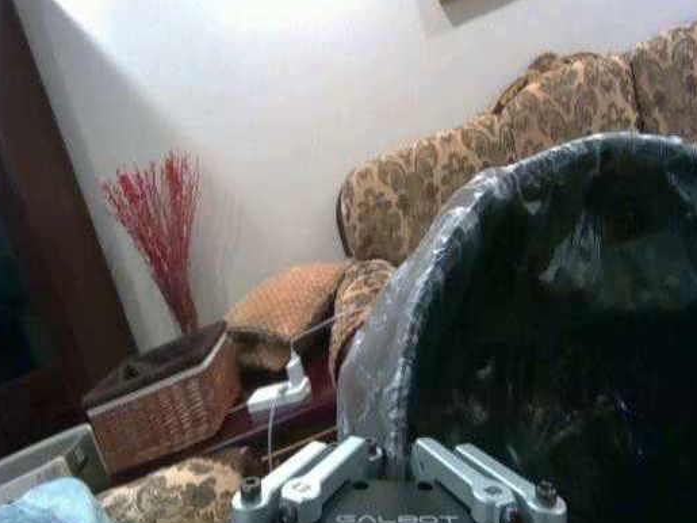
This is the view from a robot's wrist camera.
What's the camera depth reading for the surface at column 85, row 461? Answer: 5.1 feet
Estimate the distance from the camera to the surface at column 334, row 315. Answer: 5.2 feet
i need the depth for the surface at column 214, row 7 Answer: 6.6 feet
